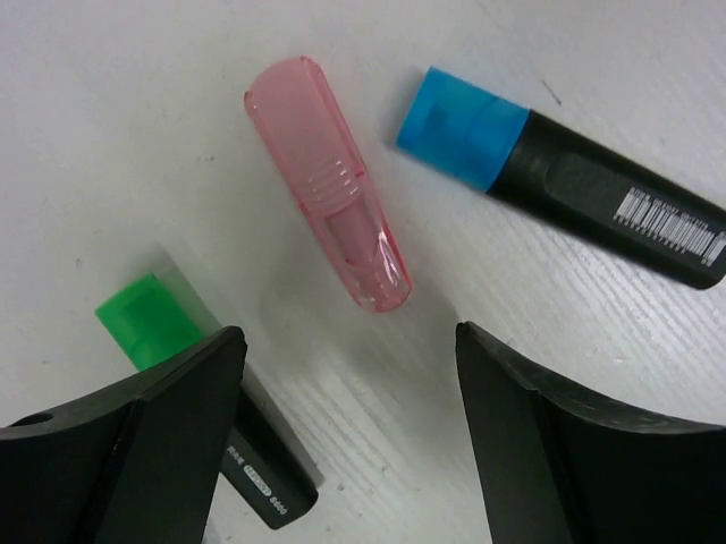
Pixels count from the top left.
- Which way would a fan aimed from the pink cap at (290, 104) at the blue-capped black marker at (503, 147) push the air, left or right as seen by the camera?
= right
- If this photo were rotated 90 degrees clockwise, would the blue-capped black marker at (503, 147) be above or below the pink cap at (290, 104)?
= below
